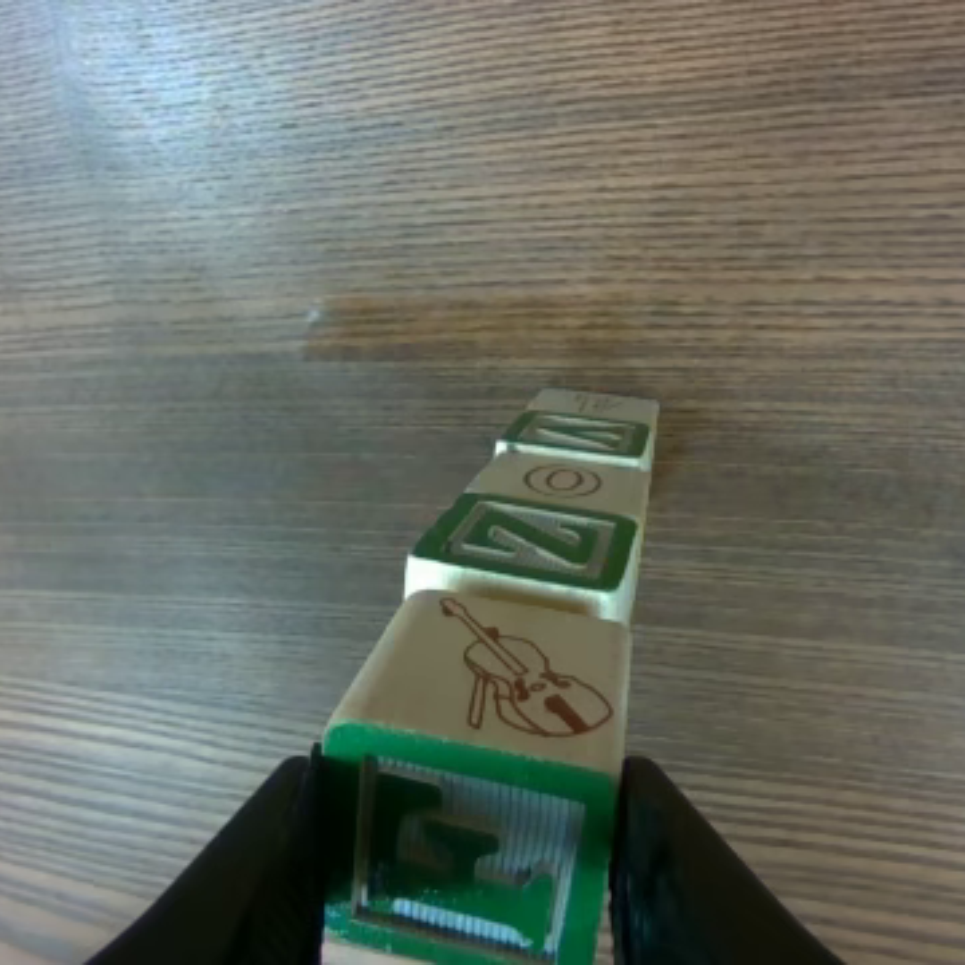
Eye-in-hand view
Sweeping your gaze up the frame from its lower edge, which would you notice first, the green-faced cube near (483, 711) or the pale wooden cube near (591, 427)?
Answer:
The green-faced cube.
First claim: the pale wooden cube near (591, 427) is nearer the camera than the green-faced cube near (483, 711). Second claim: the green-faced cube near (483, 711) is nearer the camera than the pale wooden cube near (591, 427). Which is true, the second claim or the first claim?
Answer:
The second claim.
